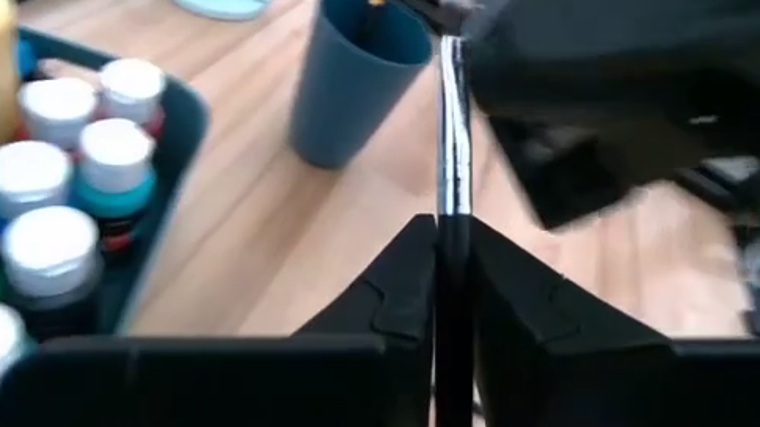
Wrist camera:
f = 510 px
The real-world length of the dark blue cup at 350,74 comes to approximately 13 centimeters.
The width of the dark blue cup at 350,74 is 7 centimeters.
Of the dark blue cup at 350,74 and the thin brush at 448,135, the more remote from the camera is the dark blue cup.
